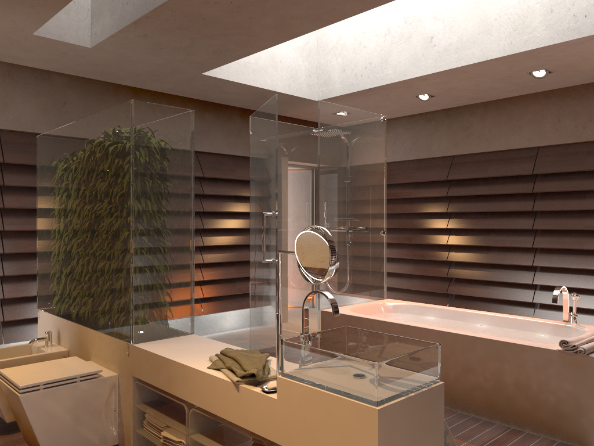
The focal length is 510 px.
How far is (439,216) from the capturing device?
6173mm

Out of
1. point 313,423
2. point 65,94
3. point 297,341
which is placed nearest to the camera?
point 313,423

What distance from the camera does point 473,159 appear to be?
5907 millimetres

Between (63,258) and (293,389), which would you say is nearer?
(293,389)

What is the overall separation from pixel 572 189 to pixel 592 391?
9.31 ft

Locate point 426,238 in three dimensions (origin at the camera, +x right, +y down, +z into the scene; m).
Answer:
(1.57, 0.19, 6.24)

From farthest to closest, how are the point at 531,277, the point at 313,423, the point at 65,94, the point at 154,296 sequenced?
1. the point at 531,277
2. the point at 65,94
3. the point at 154,296
4. the point at 313,423

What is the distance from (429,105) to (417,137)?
735 mm

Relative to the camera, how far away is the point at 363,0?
3.00 metres

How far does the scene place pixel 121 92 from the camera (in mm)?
5076

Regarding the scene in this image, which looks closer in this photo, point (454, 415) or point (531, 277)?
point (454, 415)

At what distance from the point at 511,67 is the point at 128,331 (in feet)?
12.0

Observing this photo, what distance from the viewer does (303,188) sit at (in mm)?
5285

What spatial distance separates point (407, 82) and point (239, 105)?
1912mm

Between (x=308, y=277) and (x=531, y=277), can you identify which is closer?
(x=308, y=277)

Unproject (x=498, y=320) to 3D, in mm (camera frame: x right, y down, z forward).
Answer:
(1535, 744, 3918)

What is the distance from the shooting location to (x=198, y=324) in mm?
5799

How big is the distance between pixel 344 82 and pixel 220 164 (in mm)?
1702

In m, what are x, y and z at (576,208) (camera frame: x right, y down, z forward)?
(2.72, -0.14, 5.00)

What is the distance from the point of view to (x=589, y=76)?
179 inches

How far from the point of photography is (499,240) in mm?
5589

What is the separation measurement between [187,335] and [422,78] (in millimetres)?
3163

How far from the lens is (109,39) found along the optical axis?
3.64 meters
